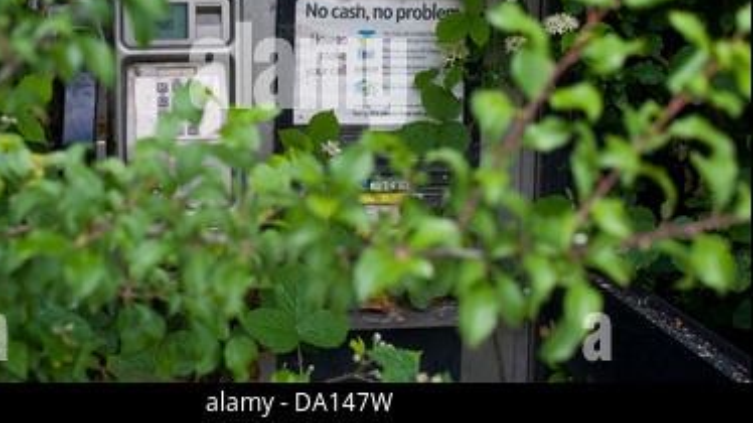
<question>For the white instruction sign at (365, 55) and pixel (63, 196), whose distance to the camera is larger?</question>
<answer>white instruction sign at (365, 55)</answer>
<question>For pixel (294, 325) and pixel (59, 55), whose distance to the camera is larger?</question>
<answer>pixel (294, 325)</answer>
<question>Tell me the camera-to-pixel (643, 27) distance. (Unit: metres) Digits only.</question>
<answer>1.59</answer>
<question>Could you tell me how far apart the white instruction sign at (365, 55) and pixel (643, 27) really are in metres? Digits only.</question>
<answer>0.33</answer>
